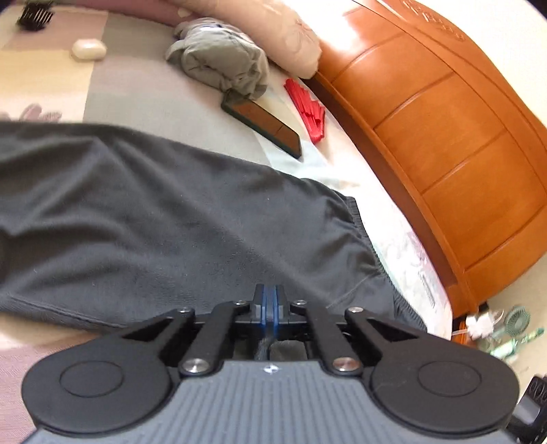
Q1. Give the 3D distance separating the spot at (176,129) and the spot at (440,265).
A1. Roughly 711mm

Q2. What is the distance between the camera and the spot at (280,149)?
A2. Roughly 395mm

Q3. The spot at (470,296) — depth?
A3. Roughly 542mm

Q4. Let me know whether the spot at (234,288) is farther from the camera than 300mm. Return a boolean.
A4. False

Q5. What is the Euclidean distance between the spot at (234,288) and the spot at (276,329)?
A5. Roughly 90mm

Q6. does the spot at (440,265) exceed 310mm in distance from the camera
Return a boolean.
A6. True

Q7. Give the depth of the spot at (276,329) relative to the camera.
A7. Roughly 103mm

Q8. Which is farther out, the spot at (176,129) or the spot at (389,199)?
A8. The spot at (389,199)

